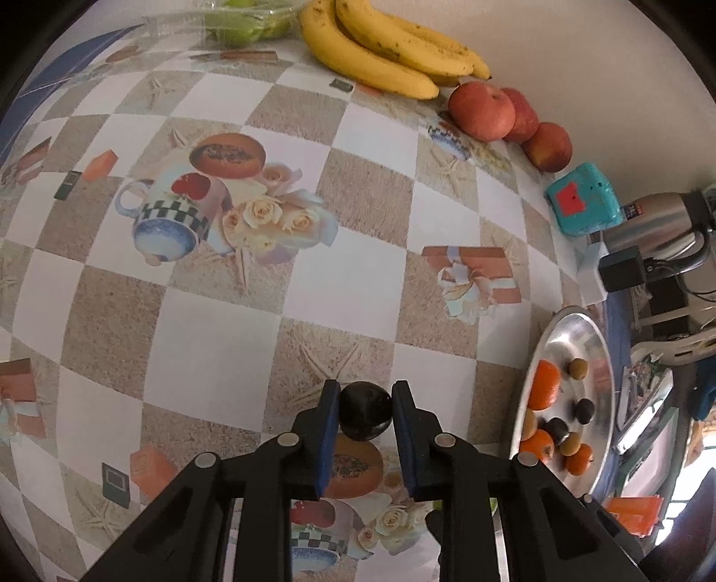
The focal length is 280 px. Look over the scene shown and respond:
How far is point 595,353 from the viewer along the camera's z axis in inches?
8.92

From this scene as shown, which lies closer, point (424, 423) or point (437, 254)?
point (424, 423)

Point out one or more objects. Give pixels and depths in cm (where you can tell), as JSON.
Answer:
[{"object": "turquoise box", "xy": [583, 203], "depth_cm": 23.2}, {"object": "steel kettle", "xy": [653, 227]}, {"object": "checkered tablecloth", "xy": [215, 359], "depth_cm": 12.1}, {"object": "small dark fruit", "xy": [364, 412], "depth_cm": 11.0}]

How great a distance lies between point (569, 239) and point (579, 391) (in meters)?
0.20

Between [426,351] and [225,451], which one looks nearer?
[225,451]

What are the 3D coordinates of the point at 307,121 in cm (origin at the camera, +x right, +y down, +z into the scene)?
(-4.0, -14.2, 16.2)

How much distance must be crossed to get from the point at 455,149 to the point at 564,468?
0.35 metres

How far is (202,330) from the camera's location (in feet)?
0.40

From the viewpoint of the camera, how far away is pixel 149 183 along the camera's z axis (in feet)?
0.38

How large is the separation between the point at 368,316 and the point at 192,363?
0.10m

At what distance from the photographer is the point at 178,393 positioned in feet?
0.36

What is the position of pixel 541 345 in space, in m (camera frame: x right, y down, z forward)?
(0.126, 0.021, 0.164)

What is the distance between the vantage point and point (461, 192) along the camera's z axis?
20.4 centimetres

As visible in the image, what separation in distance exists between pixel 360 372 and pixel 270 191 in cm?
11.8

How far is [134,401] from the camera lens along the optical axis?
9.8 centimetres

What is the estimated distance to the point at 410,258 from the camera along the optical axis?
17.2 cm

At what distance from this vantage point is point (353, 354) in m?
0.15

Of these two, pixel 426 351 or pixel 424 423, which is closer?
pixel 424 423
